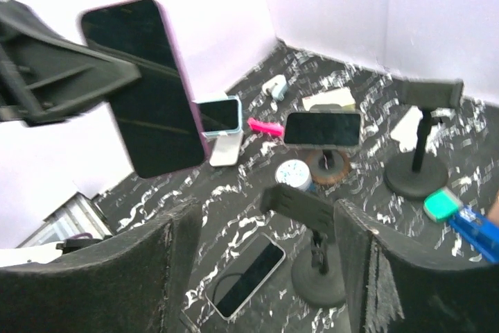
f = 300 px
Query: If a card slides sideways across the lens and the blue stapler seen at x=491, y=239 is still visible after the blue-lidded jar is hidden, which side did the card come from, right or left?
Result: Left
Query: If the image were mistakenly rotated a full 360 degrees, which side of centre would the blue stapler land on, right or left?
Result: Right
